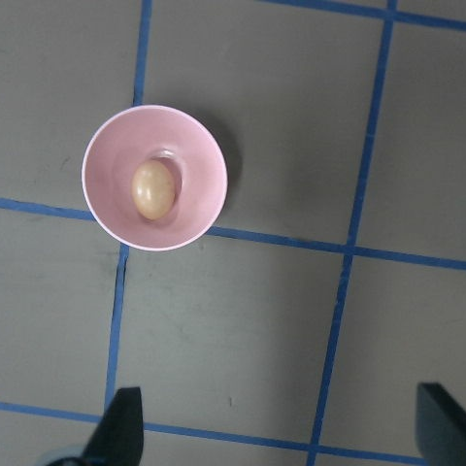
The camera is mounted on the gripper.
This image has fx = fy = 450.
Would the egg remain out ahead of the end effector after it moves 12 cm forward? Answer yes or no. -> Yes
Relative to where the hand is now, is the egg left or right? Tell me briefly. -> From what I can see, left.
